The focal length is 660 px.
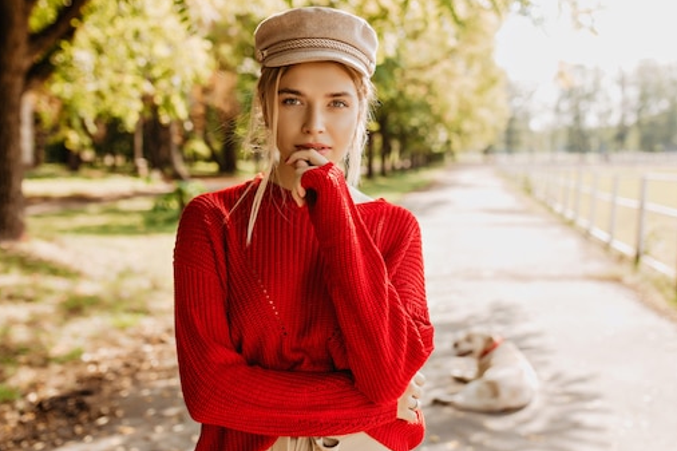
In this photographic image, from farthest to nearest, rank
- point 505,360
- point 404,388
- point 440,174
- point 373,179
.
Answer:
point 440,174 → point 373,179 → point 505,360 → point 404,388

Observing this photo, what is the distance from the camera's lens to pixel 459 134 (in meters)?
45.7

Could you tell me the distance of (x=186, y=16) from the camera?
17.5ft

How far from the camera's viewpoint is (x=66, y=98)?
13034mm

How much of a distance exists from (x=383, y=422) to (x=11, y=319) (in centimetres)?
594

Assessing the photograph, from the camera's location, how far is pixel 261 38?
5.13 ft

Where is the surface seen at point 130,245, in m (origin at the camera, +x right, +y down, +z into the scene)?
(-3.41, 0.33, 10.96)

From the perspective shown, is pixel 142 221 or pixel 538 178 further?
pixel 538 178

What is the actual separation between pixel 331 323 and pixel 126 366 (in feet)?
14.5

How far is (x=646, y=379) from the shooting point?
16.0ft

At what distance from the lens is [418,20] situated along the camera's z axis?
895 cm

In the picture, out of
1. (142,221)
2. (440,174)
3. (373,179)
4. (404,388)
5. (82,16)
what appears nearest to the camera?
(404,388)

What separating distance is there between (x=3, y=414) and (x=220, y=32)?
1271 centimetres

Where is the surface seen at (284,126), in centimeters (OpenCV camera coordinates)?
(-13, -23, 154)

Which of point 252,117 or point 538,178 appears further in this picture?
point 538,178

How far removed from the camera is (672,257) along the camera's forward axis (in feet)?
34.9

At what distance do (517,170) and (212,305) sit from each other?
124ft

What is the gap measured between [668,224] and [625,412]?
13292 mm

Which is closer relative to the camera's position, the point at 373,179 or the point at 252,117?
the point at 252,117

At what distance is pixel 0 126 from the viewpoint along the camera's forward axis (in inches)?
332

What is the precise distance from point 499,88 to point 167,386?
25.3m

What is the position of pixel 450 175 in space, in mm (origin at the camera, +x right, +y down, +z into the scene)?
(7995, -3546, 46982)

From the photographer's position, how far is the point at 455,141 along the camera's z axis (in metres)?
46.0
